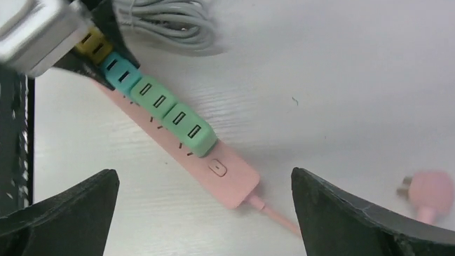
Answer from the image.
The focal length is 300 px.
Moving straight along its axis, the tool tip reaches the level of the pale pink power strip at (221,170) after 8.3 centimetres.
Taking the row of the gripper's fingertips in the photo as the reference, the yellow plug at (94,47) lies above it.
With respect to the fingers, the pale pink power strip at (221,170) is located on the right.
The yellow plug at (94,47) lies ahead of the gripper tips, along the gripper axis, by 16.4 centimetres.
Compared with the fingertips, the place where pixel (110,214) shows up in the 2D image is lower.
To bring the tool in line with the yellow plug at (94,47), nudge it left.
